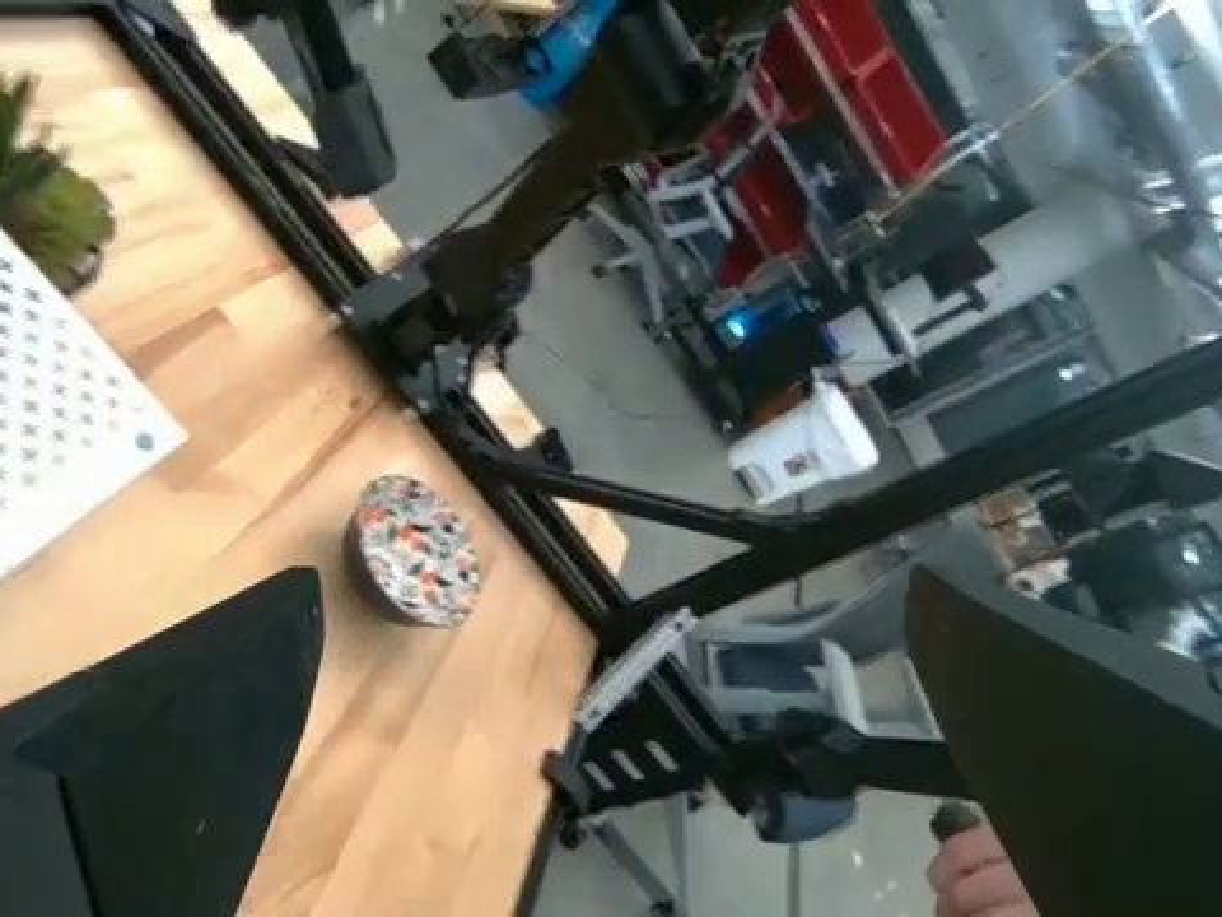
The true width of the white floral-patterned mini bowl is 12 cm.
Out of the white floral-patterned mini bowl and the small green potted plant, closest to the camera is the small green potted plant.
